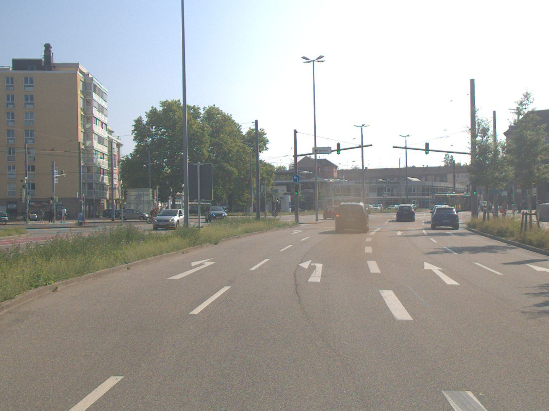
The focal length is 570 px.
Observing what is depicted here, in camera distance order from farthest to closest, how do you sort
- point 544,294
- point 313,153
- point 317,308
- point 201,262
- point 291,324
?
point 313,153 → point 201,262 → point 544,294 → point 317,308 → point 291,324

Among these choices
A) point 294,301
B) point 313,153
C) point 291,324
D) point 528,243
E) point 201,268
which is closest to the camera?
point 291,324

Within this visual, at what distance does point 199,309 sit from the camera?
27.6 ft

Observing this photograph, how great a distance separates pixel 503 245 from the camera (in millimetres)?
23045

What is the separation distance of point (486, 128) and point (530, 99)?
10.8 m

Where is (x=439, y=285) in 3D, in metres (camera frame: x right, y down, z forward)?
(3.27, 1.51, 11.28)

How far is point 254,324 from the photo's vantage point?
24.5 ft

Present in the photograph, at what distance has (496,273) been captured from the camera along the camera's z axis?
1348cm

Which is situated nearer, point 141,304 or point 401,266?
point 141,304

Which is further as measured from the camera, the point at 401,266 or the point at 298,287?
the point at 401,266

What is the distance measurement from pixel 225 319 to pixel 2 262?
5.29 m

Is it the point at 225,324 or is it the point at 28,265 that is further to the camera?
the point at 28,265

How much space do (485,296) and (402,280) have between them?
7.34 ft

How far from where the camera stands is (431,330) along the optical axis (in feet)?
23.7

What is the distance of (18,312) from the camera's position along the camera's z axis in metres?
8.22

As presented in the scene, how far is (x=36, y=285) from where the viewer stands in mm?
9931

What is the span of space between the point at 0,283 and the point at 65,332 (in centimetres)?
215

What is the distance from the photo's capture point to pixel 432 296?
9.92 m

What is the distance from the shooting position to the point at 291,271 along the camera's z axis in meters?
13.8

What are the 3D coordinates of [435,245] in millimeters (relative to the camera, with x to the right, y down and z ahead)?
(6482, 1530, 22938)

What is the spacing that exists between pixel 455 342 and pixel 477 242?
1917 cm

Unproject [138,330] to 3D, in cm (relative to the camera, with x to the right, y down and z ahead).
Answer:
(-169, 148, 716)

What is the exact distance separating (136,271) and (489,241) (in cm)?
1694
